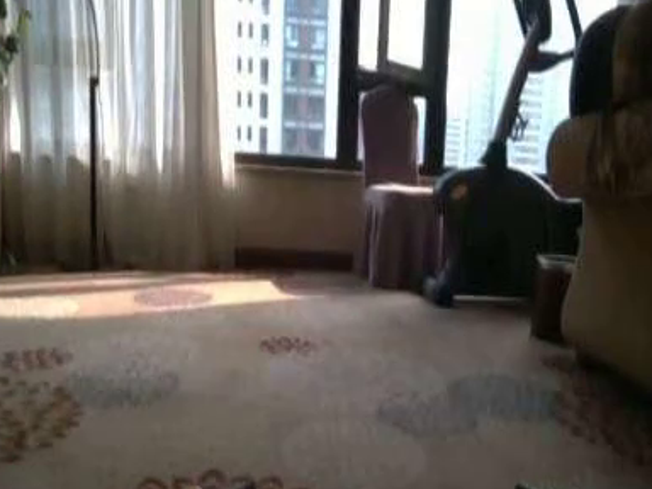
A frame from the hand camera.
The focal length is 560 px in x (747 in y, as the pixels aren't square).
How far is the point at (338, 150) from where the picture was taken (feet)?
=> 12.0 feet
Camera distance of the point at (146, 56) (feet)?
=> 10.8 feet
Report the point-to-point distance between the point at (547, 84) and the point at (146, 56). Answer in feet.
=> 8.3 feet
